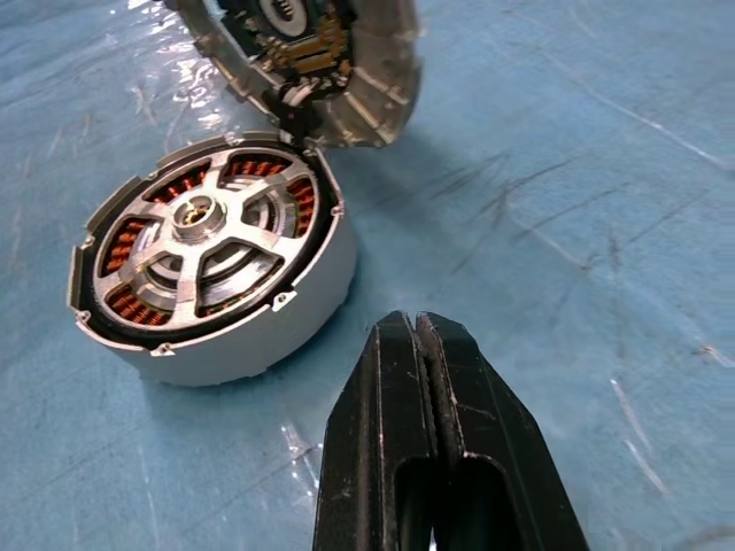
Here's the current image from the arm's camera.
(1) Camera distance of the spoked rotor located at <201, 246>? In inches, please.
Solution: 5.6
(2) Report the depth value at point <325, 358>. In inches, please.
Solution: 5.8
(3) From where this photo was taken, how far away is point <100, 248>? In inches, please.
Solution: 6.1
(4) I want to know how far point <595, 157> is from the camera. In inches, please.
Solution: 7.0
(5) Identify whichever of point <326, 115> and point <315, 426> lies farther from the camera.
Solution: point <326, 115>
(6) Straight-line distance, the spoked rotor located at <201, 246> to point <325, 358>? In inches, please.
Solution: 2.1
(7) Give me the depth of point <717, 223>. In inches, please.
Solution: 5.9
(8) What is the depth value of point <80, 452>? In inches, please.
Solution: 5.8
